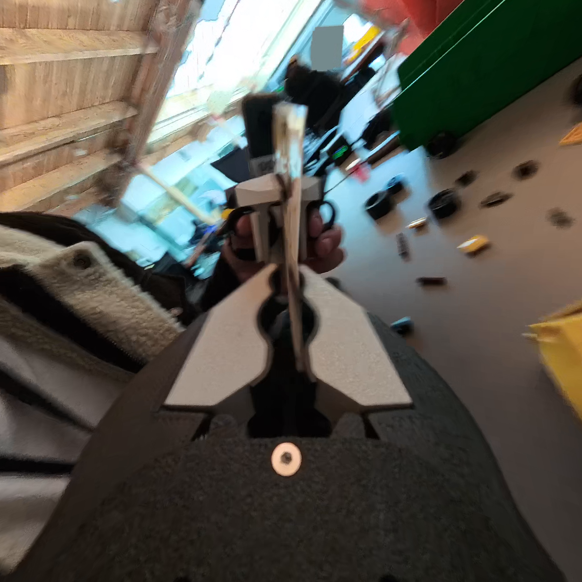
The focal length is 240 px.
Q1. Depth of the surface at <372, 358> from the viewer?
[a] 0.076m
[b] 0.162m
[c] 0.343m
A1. [a]

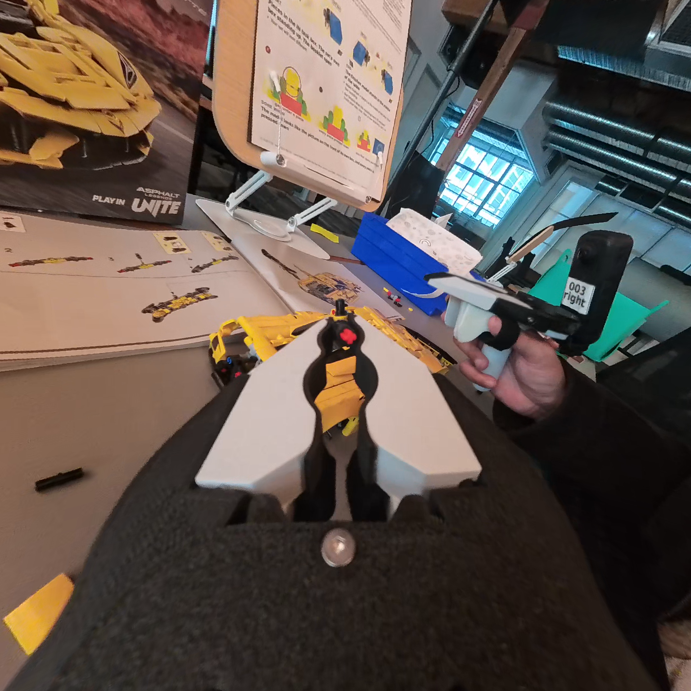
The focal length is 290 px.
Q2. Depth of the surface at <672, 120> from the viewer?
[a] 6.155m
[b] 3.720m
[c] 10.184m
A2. [b]

